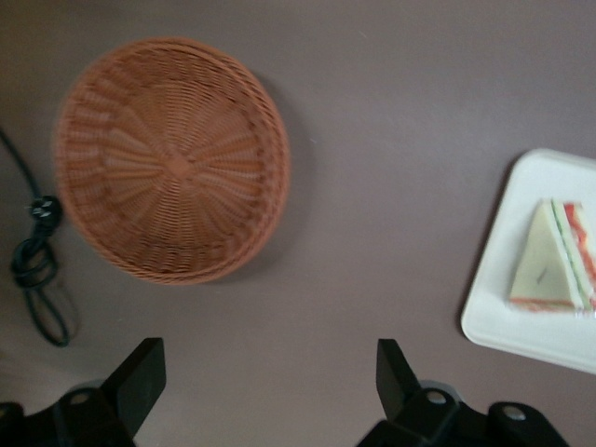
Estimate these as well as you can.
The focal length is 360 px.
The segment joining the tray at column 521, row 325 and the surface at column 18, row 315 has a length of 729 millimetres.
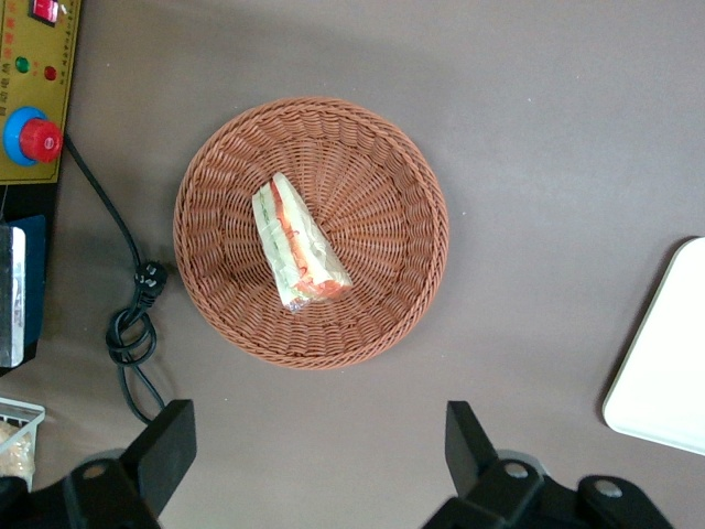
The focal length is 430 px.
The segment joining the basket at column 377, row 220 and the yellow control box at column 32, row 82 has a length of 369 millimetres.
